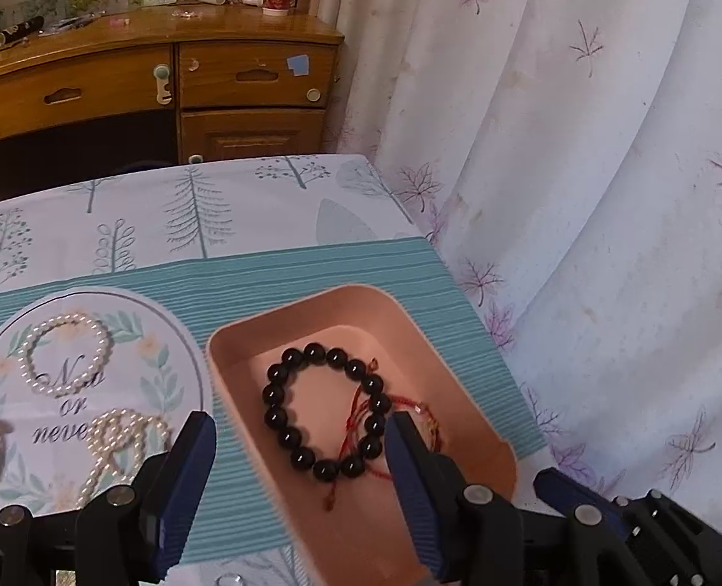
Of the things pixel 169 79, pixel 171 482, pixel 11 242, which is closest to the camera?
pixel 171 482

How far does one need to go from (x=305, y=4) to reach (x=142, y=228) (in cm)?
89.8

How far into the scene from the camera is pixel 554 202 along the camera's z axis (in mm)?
396

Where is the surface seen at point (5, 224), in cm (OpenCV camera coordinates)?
(-36.1, -7.9, 27.5)

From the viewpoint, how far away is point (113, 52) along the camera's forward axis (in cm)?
54.3

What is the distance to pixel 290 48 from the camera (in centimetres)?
69.3

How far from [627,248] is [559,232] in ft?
0.354

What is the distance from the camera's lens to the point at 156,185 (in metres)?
0.358

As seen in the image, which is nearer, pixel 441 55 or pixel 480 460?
pixel 480 460

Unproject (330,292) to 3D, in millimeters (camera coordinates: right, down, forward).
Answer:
(-20, -1, 258)

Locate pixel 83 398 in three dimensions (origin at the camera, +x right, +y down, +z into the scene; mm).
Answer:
(-182, 69, 204)

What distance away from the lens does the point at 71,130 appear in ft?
2.025

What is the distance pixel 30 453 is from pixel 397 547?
0.241m

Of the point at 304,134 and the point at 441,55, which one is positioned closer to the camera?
the point at 441,55

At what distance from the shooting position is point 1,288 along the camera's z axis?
233 mm

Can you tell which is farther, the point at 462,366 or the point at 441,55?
the point at 441,55

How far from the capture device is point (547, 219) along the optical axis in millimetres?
416

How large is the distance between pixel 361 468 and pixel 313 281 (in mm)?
162

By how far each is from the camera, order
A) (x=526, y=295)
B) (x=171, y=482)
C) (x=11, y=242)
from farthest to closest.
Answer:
1. (x=526, y=295)
2. (x=11, y=242)
3. (x=171, y=482)

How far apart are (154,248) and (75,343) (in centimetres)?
11.1

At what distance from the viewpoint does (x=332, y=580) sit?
17.6cm

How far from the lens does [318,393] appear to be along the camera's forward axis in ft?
0.834

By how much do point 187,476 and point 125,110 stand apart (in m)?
0.836
